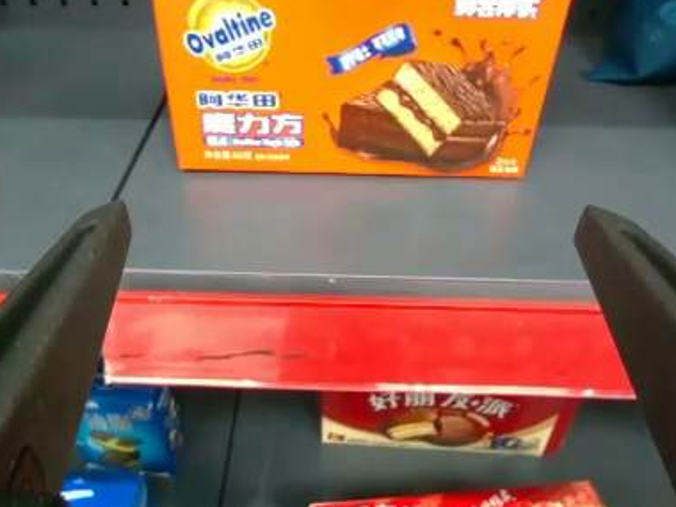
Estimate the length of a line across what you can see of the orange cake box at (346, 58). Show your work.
True size ≈ 18.8 cm
Endpoints: (163, 56), (554, 61)
Size in the image = sqrt((554 - 163)^2 + (61 - 56)^2) = 391 px
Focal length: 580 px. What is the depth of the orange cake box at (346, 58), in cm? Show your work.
Depth = focal length * true size / size in the image = 580 * 18.8 / 391 = 27.9 cm
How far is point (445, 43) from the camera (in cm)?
27.3
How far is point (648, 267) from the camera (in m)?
0.102
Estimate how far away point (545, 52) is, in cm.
27.1
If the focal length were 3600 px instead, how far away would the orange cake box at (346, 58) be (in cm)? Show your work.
Depth = focal length * true size / size in the image = 3600 * 18.8 / 391 = 173.1 cm
